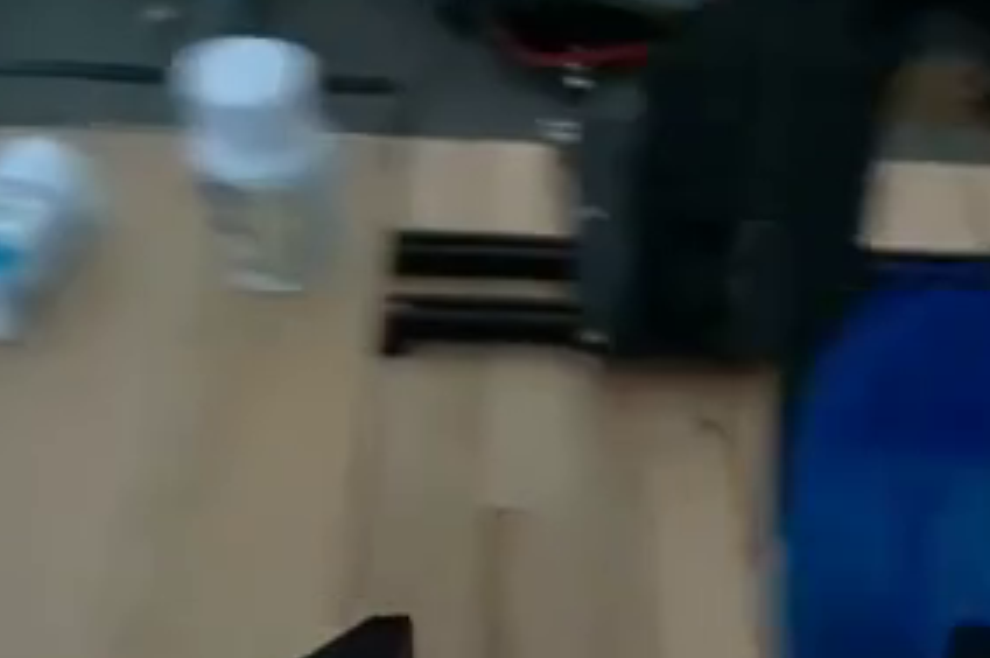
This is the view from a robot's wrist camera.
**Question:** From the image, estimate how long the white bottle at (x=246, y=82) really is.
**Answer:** 10.1 centimeters

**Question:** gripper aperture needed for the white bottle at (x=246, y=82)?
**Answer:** 5.5 centimeters

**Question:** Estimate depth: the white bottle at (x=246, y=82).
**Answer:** 42.4 centimeters

